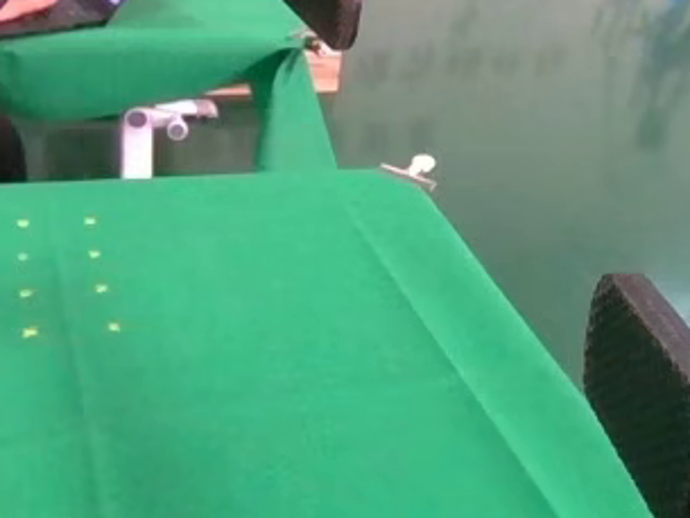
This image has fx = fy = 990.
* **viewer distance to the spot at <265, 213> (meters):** 1.078
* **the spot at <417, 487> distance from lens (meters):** 0.753
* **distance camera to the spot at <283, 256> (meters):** 1.004
